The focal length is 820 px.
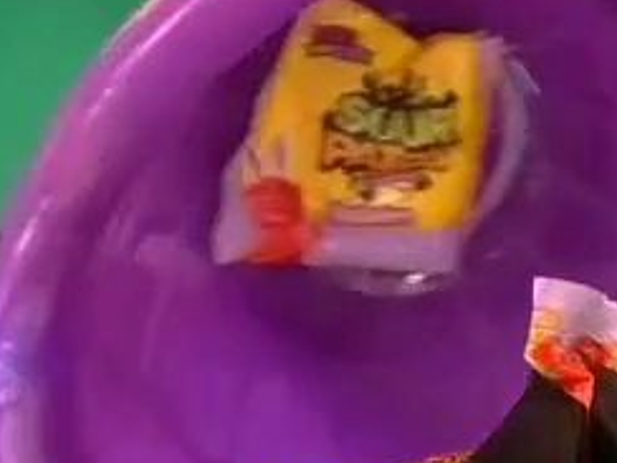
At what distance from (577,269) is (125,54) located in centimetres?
16.7

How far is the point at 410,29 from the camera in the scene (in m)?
0.214

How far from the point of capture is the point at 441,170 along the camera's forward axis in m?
0.228

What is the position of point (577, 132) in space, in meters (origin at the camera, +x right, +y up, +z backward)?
(0.075, 0.028, -0.222)

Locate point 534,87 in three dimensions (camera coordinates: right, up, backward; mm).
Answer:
(63, 41, -223)

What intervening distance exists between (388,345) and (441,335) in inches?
0.63

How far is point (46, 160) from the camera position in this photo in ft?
0.308

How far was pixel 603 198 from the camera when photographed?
0.219 metres

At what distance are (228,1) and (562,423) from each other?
56mm

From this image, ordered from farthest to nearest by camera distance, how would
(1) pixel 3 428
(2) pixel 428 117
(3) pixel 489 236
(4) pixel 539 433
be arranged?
(3) pixel 489 236
(2) pixel 428 117
(1) pixel 3 428
(4) pixel 539 433

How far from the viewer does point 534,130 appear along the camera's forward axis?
0.754 feet

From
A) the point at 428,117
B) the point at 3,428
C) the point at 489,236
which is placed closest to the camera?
the point at 3,428

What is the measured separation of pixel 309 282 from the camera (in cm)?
24.2

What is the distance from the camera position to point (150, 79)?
92mm

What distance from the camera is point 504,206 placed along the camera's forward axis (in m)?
0.240

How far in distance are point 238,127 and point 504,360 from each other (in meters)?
0.097

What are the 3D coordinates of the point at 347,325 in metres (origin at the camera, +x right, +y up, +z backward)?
(0.012, -0.027, -0.240)

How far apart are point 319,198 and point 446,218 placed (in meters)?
0.037

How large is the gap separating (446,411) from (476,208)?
0.195 feet

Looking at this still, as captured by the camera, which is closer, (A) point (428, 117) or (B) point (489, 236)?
(A) point (428, 117)

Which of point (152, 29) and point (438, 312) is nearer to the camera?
point (152, 29)

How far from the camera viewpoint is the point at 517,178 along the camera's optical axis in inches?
9.29

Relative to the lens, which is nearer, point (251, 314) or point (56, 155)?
point (56, 155)
